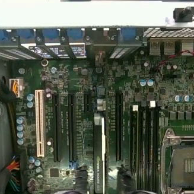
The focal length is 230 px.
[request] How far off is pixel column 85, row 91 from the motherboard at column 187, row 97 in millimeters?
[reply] Close to 131 millimeters.
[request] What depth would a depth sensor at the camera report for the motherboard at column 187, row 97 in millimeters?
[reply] 303 millimeters from the camera.
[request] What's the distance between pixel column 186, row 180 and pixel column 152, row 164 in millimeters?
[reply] They're about 52 millimeters apart.
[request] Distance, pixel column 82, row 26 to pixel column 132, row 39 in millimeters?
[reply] The distance is about 57 millimeters.
